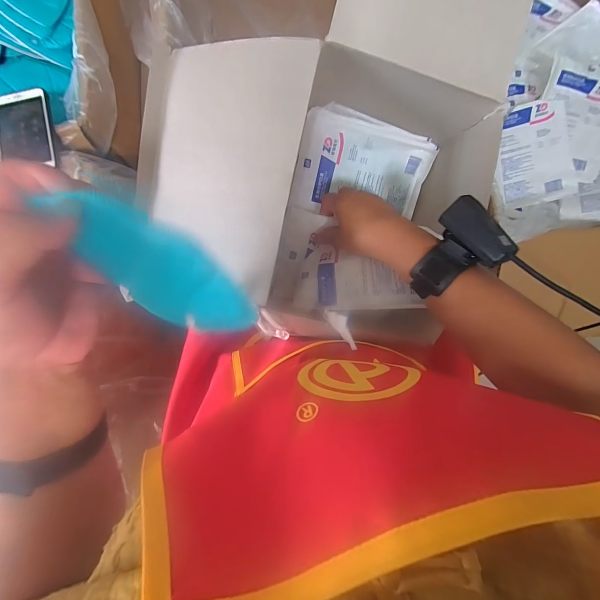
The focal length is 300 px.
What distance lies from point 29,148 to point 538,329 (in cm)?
66.5

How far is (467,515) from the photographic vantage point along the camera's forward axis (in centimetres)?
10.6

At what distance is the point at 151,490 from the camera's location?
0.141m

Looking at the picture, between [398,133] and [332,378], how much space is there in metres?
0.372

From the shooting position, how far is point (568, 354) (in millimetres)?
220

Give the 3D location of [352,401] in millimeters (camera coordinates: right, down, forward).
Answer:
(30, 58, 171)

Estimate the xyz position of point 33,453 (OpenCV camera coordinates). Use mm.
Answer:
(-166, 95, 186)

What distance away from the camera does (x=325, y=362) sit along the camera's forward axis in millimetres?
232

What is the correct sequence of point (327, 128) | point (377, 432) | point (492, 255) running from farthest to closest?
1. point (327, 128)
2. point (492, 255)
3. point (377, 432)

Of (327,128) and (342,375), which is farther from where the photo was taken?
(327,128)

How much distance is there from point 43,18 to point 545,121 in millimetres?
869

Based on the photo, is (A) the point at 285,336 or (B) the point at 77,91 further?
(B) the point at 77,91

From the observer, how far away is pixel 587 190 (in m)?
0.525

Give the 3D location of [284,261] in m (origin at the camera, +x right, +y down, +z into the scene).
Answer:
(-0.023, -0.056, 0.436)

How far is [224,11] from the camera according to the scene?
74.2cm

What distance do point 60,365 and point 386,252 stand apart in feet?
0.967

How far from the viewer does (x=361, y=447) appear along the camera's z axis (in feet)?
0.466

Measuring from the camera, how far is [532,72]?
0.552 metres

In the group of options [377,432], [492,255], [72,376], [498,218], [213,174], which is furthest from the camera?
[498,218]

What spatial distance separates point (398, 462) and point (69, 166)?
1.866 ft

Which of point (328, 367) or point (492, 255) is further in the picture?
point (492, 255)

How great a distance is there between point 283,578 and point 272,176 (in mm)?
296

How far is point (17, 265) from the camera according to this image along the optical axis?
142 millimetres
